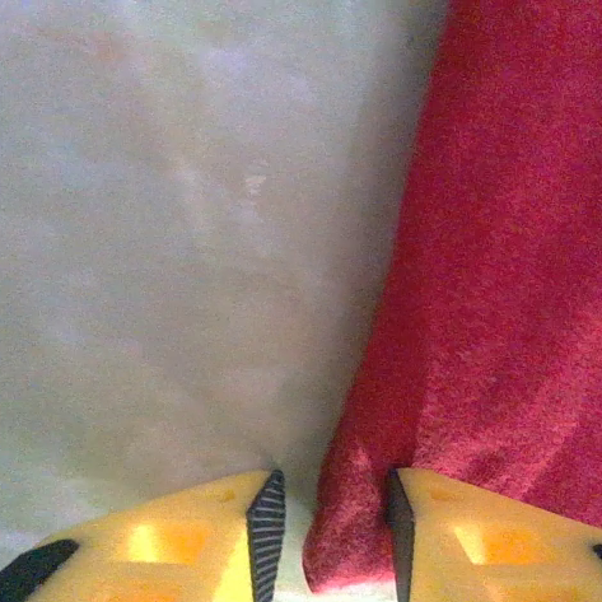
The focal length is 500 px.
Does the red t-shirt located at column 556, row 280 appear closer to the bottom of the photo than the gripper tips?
No.
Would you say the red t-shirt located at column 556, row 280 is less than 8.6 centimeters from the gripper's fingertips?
Yes.
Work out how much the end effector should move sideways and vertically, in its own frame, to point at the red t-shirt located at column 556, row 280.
4.2 centimeters right, then 3.0 centimeters up.
